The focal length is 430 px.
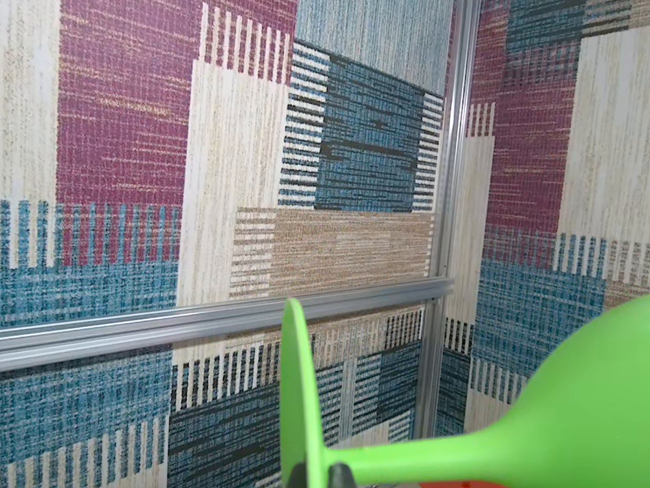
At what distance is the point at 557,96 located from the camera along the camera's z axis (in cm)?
74.1

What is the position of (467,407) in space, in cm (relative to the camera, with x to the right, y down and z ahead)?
(29.0, 31.3, 89.4)

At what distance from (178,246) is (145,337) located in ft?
0.36

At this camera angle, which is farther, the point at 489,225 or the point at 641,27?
the point at 489,225

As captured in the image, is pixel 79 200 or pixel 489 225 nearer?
pixel 79 200

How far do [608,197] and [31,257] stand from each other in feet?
2.58

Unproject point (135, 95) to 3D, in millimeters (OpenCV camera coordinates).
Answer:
(-201, -147, 460)

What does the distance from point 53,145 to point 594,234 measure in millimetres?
763

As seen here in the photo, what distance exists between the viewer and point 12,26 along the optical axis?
0.38 m

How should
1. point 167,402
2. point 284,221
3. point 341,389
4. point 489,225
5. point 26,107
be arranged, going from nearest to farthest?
point 26,107
point 167,402
point 284,221
point 341,389
point 489,225

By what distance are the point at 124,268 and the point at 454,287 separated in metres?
0.65

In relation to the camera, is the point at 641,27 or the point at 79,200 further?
the point at 641,27

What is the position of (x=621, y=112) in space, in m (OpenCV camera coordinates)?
(0.460, -0.190, 0.673)

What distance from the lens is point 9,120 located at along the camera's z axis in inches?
15.40

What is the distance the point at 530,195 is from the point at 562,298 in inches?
7.00

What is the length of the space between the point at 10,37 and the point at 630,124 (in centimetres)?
79.8

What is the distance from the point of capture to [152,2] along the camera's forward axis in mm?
453

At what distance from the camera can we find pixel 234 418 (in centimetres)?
63.0

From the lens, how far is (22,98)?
39.4 centimetres

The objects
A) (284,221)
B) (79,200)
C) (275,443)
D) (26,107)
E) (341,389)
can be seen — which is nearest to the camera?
(26,107)

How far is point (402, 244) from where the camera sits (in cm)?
83.4

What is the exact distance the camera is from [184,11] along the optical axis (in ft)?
1.56

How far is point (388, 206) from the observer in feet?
2.58
